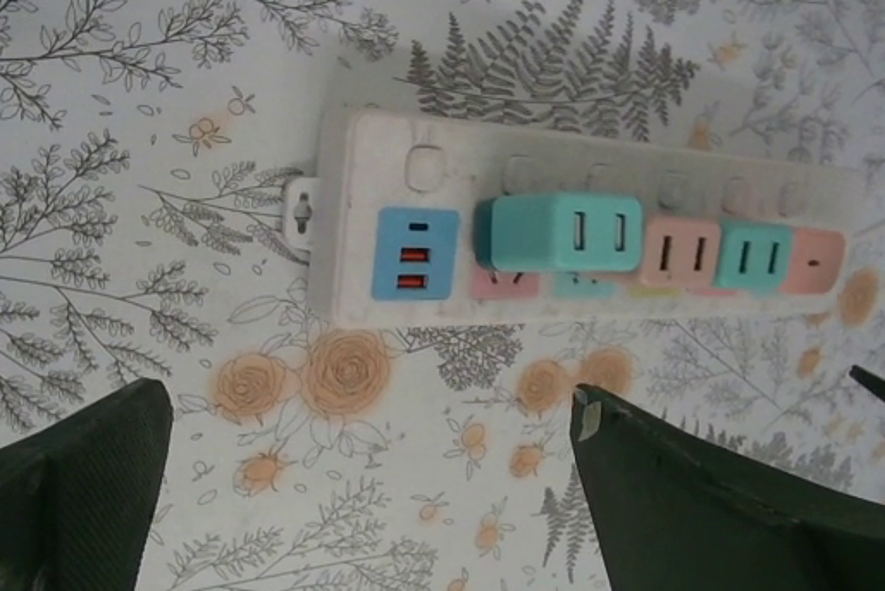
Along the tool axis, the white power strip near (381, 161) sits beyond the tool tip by 0.11 metres.
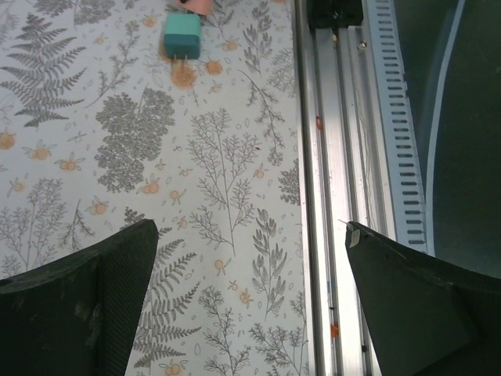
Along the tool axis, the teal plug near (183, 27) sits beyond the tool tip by 0.29 metres.
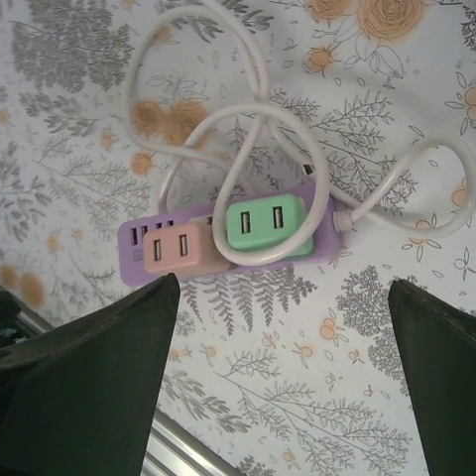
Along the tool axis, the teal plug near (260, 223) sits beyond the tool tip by 0.06 metres.
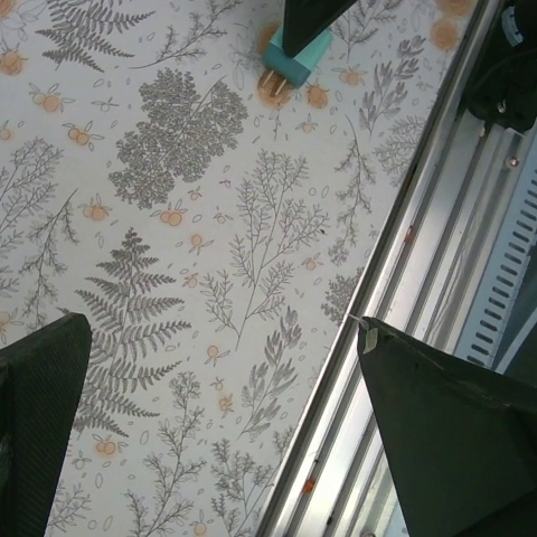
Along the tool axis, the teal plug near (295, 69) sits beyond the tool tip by 0.27 metres.
